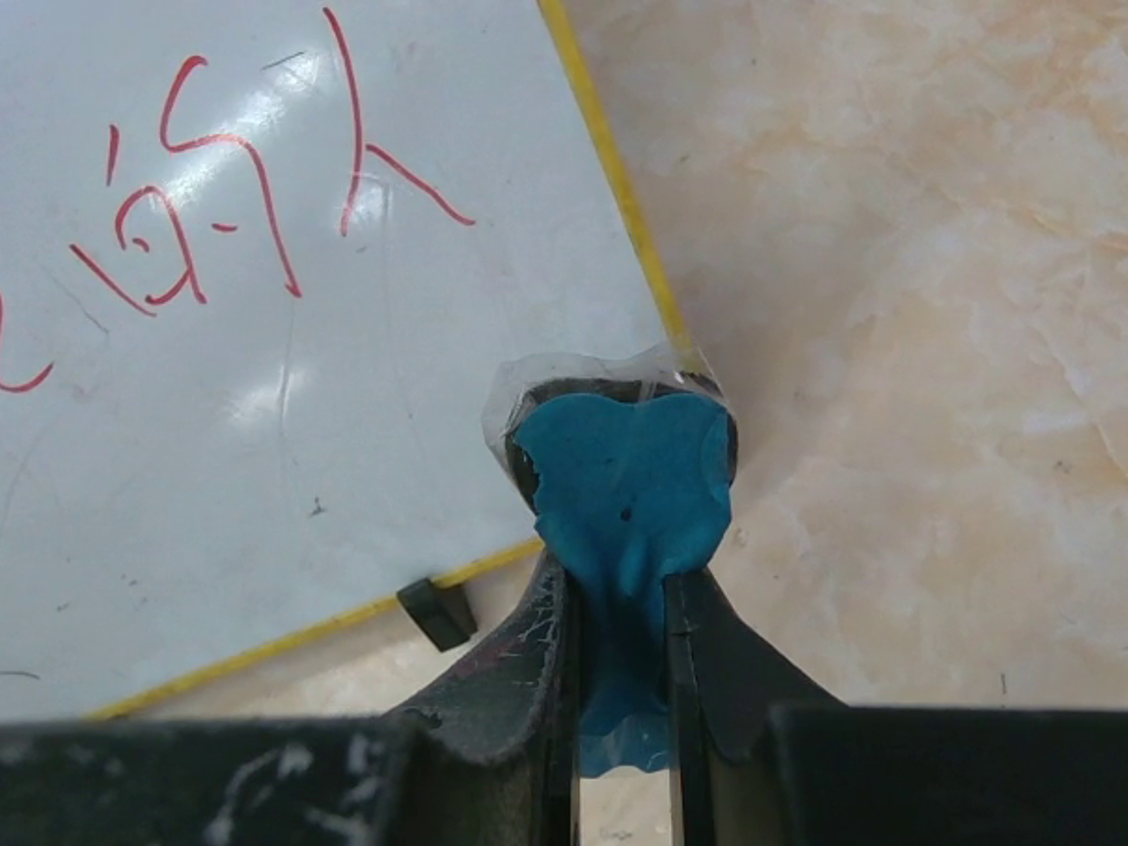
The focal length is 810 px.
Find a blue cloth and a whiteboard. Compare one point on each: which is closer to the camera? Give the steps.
Blue cloth: at (631, 457), depth ≈ 11.9 cm
Whiteboard: at (224, 259), depth ≈ 22.5 cm
Depths: 11.9 < 22.5
Answer: blue cloth
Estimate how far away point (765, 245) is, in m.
0.35
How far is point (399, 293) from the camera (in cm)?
23.8
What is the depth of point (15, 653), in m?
0.28
